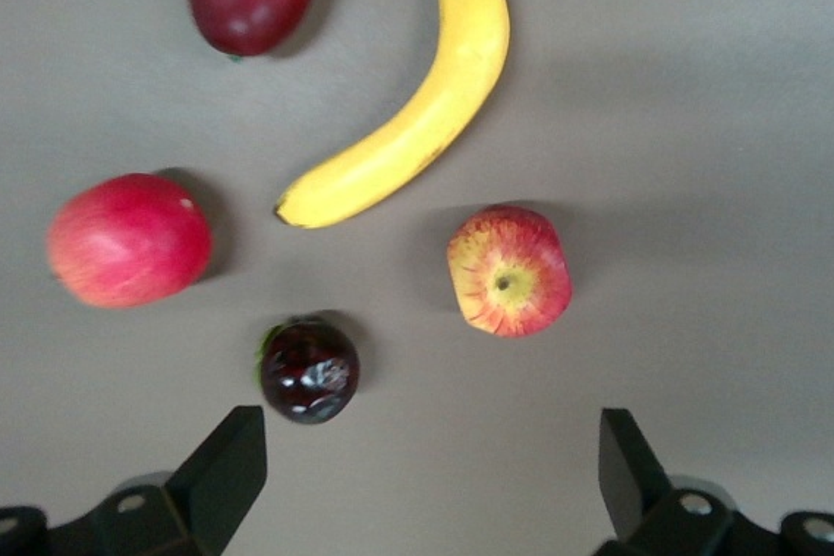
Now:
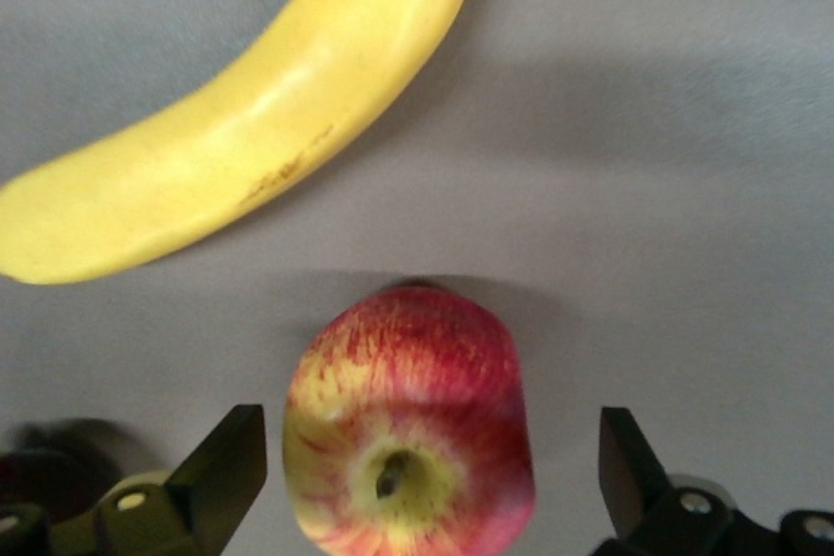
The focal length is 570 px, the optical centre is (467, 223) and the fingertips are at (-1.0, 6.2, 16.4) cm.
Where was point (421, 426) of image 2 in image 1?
[515, 255]
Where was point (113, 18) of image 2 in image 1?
[327, 92]
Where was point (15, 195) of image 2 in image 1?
[306, 182]
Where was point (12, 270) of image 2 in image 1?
[304, 221]
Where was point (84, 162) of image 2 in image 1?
[338, 161]
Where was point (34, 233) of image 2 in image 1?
[317, 200]
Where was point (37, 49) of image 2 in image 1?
[289, 112]
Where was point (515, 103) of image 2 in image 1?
[537, 98]
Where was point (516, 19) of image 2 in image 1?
[532, 48]
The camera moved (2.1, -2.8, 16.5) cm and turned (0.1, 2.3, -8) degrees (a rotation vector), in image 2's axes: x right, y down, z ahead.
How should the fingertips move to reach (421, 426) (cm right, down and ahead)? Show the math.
Same point in image 1: (515, 255)
Lens distortion: small
With the camera's turn undone = (515, 255) rotated by (-0.1, -2.3, 8) degrees = (487, 261)
Shift in y = 261 - 426 = -165 px
Pixels from centre = 261 - 223 = 38 px
Depth = (focal length * move down - pixels from centre * move ahead) / shift = (570 * (-2.8) - 38 * 16.5) / (-165) = (-1596 - 627) / (-165) = -2223 / (-165) = 13.5 cm
Right of the camera = (x - centre x) * depth / focal length = (421 - 467) * 13.5 / 570 = -1.1 cm
Down from the camera = (y - centre y) * depth / focal length = (426 - 223) * 13.5 / 570 = 4.8 cm
From the fingertips = (right, down, depth) - fingertips = (-1.1, 4.8, 13.5) - (-1.0, 6.2, 16.4) = (-0.1, -1.4, -2.9) cm
Would closing now pinch that exact spot? maybe
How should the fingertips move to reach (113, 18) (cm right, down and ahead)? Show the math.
Same point in image 1: (327, 92)
Lens distortion: small
With the camera's turn undone = (327, 92) rotated by (-0.1, -2.3, 8) degrees = (322, 72)
Shift in x = 322 - 113 = 209 px
Pixels from centre = 322 - 467 = -145 px
Depth = (focal length * move right - pixels from centre * move ahead) / shift = (570 * 2.1 - (-145) * 16.5) / 209 = (1197 - (-2392.5)) / 209 = 3589.5 / 209 = 17.2 cm
Right of the camera ≈ -10.8 cm
Down from the camera ≈ -6.3 cm
From the fingertips = (right, down, depth) - fingertips = (-10.8, -6.3, 17.2) - (-1.0, 6.2, 16.4) = (-9.8, -12.5, 0.8) cm
Would closing now pinch that exact spot? no
